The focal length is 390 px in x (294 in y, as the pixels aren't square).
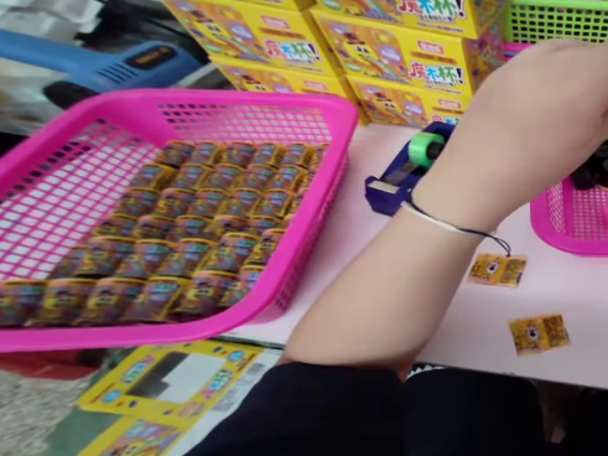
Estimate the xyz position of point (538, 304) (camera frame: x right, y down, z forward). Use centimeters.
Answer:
(18.6, 9.7, 33.6)

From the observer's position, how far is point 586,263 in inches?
13.29

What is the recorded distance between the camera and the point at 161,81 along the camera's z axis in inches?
27.61

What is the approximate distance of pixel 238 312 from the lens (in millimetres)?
359

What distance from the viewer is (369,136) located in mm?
604

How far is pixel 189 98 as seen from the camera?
1.947 feet

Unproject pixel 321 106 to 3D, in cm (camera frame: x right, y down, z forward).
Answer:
(1.4, -17.8, 52.5)

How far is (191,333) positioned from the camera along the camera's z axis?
36.9 cm

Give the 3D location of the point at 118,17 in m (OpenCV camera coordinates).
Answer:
(-0.237, -0.422, 0.900)

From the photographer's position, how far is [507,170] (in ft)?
0.532

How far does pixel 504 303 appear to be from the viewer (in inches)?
13.88

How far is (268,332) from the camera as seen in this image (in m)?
0.440
